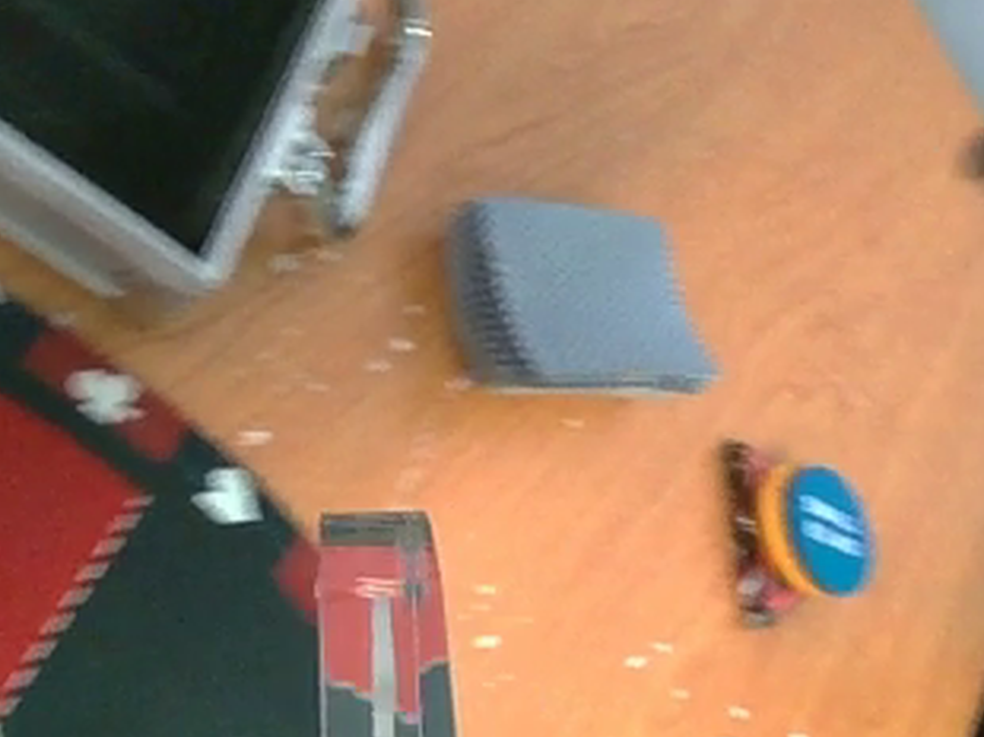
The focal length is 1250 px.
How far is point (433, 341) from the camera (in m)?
0.38
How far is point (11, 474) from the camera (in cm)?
28.7
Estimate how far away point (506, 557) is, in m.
0.38
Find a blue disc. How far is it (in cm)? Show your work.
Position in the image: (820, 506)
Edge pixels: (812, 469), (846, 591)
Span in the image = √((846 - 812)² + (591 - 469)²) = 127 px
Real span ≈ 4.6 cm
Distance from the camera = focal length × real span / span in the image = 1250 × 4.6 / 127 = 45.3 cm
